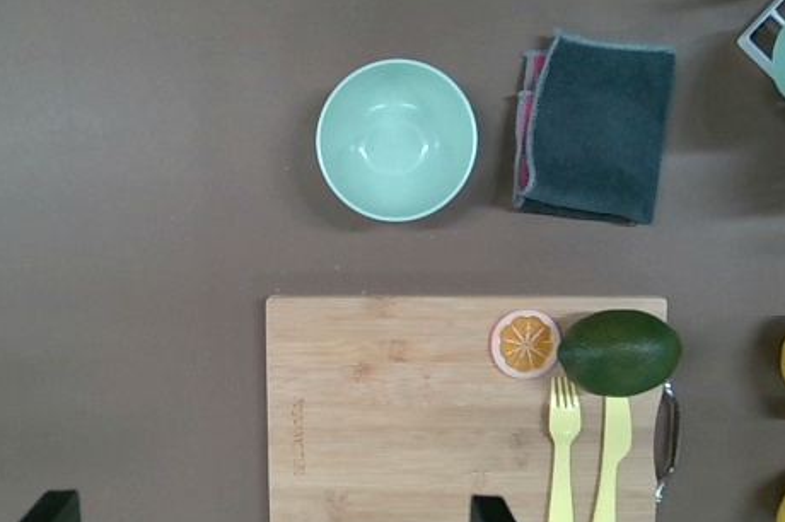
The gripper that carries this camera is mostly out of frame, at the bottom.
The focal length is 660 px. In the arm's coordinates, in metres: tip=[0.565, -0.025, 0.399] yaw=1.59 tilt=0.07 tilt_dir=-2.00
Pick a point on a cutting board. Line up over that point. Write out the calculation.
Cutting board: pixel (398, 420)
Going straight down, the gripper lands at: (339, 302)
Error right in the image ≈ 0.049 m
Error up in the image ≈ -0.102 m
Image right, in the arm's axes = (cos(yaw), sin(yaw)) = (cos(1.59), sin(1.59)) = (-0.019, 1.000)
Image up, in the arm's axes = (-sin(yaw), cos(yaw)) = (-1.000, -0.019)
Move = error right · image right + error up · image up = 0.049 · (-0.019, 1.000) + (-0.102) · (-1.000, -0.019) = (0.101, 0.051) m
New position = tip + move = (0.565, -0.025) + (0.101, 0.051) = (0.666, 0.026) m
Distance to move = √(0.101² + 0.051²) = 0.113 m
Lined up before the move (within 0.02 m)? 0.113 ≥ 0.02, so no
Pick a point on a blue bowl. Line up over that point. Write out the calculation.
Blue bowl: pixel (398, 123)
Going straight down, the gripper lands at: (339, 302)
Error right in the image ≈ 0.050 m
Error up in the image ≈ 0.146 m
Image right, in the arm's axes = (cos(yaw), sin(yaw)) = (cos(1.59), sin(1.59)) = (-0.019, 1.000)
Image up, in the arm's axes = (-sin(yaw), cos(yaw)) = (-1.000, -0.019)
Move = error right · image right + error up · image up = 0.050 · (-0.019, 1.000) + 0.146 · (-1.000, -0.019) = (-0.147, 0.047) m
New position = tip + move = (0.565, -0.025) + (-0.147, 0.047) = (0.418, 0.022) m
Distance to move = √((-0.147)² + 0.047²) = 0.154 m
Lined up before the move (within 0.02 m)? 0.154 ≥ 0.02, so no
